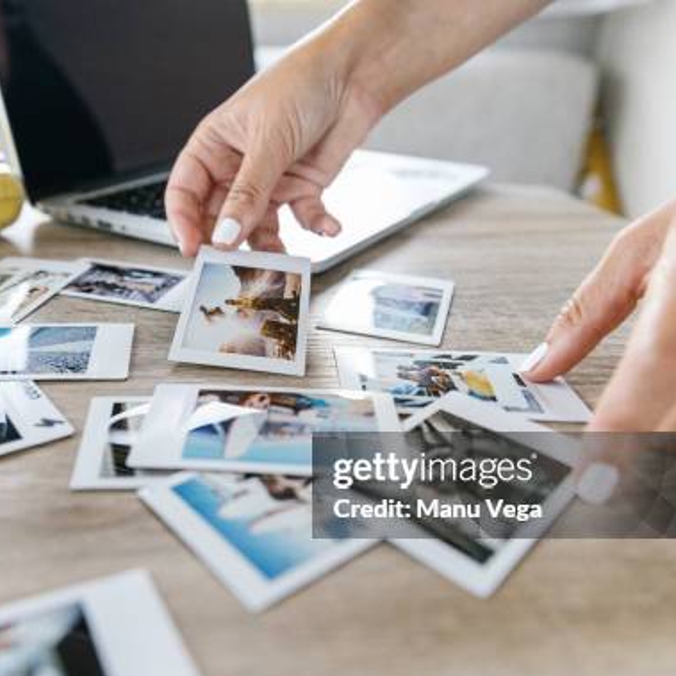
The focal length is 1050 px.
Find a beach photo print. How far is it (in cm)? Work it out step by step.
Pixel: (457, 377)
Opposite edges: (336, 361), (584, 402)
Apparent span = sqrt((584 - 336)**2 + (402 - 361)**2) = 251 px
Real span ~ 8.8 cm
Distance from the camera = focal length * real span / apparent span = 1050 * 8.8 / 251 = 36.8 cm
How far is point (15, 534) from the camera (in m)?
0.297
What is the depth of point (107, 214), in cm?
50.8
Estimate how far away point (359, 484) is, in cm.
31.1
